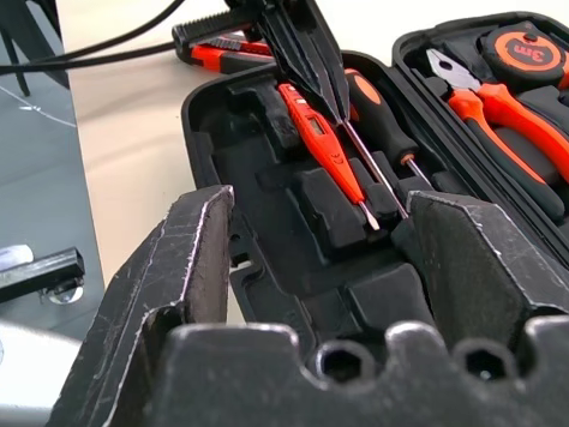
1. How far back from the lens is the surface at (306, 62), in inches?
10.5 in.
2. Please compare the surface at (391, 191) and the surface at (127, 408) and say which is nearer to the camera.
the surface at (127, 408)
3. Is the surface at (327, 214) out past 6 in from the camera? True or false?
true
